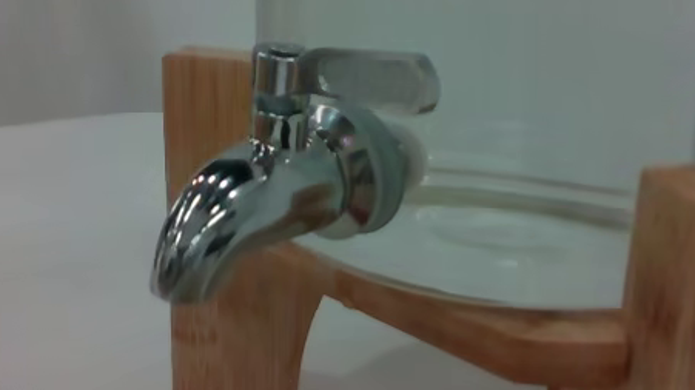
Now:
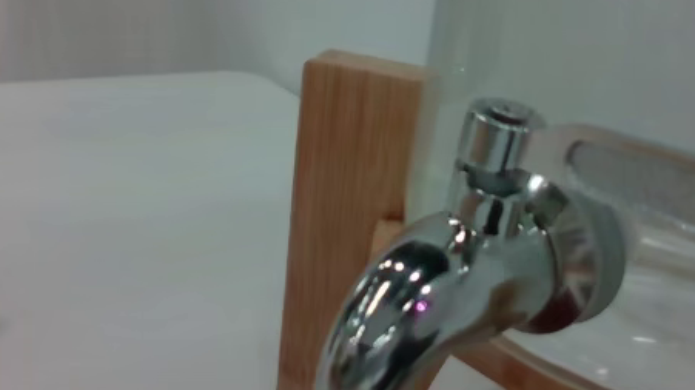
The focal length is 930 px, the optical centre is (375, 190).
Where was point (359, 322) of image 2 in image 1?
[177, 231]
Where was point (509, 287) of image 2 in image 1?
[308, 192]
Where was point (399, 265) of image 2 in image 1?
[211, 179]
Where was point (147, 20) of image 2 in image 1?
[70, 76]
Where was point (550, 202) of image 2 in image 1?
[341, 130]
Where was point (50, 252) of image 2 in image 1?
out of view
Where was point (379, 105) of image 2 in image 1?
[229, 86]
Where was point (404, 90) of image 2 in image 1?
[247, 70]
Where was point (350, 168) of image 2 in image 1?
[212, 144]
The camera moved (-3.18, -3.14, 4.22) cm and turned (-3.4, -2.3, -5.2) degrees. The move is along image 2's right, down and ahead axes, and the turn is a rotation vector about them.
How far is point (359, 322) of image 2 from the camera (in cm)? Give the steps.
In image 1: (177, 231)
Lens distortion: small
With the camera's turn undone = (177, 231) rotated by (3.4, 2.3, 5.2) degrees = (215, 159)
Disparity in y = 159 - 322 = -163 px
Pixels from centre = 159 - 190 = -31 px
Depth = (focal length · move down - pixels from centre · move ahead) / disparity = (930 · (-3.14) - (-31) · 4.22) / (-163) = (-2920.2 - (-130.82)) / (-163) = -2789.38 / (-163) = 17.1 cm
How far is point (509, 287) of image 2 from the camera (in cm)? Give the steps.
In image 1: (308, 192)
Lens distortion: small
With the camera's turn undone = (308, 192) rotated by (3.4, 2.3, 5.2) degrees = (348, 132)
Disparity in x = 348 - 509 = -161 px
Pixels from centre = 348 - 375 = -27 px
Depth = (focal length · move right - pixels from centre · move ahead) / disparity = (930 · (-3.18) - (-27) · 4.22) / (-161) = (-2957.4 - (-113.94)) / (-161) = -2843.46 / (-161) = 17.7 cm
